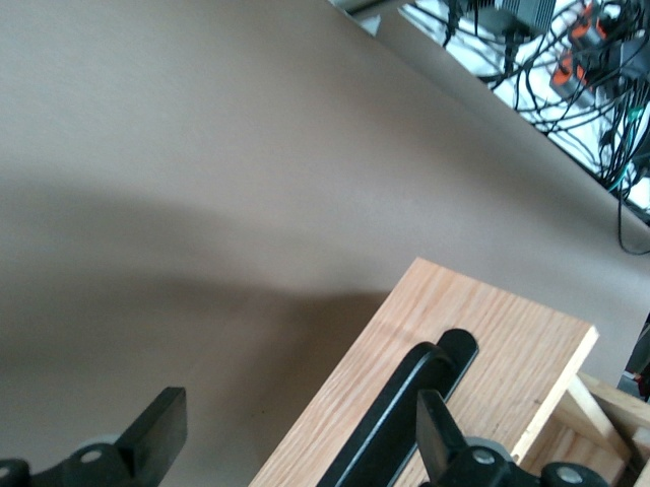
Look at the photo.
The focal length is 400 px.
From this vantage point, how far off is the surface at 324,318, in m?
Close to 0.524 meters.
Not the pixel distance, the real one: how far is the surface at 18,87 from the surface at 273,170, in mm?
I'd say 227 millimeters.
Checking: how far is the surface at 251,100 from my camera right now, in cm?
The surface at 251,100 sits about 40.6 centimeters away.
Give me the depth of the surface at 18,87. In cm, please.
Around 31.2 centimeters.
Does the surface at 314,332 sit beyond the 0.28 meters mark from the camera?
Yes.
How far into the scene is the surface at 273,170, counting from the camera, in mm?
I'd say 437 millimeters.
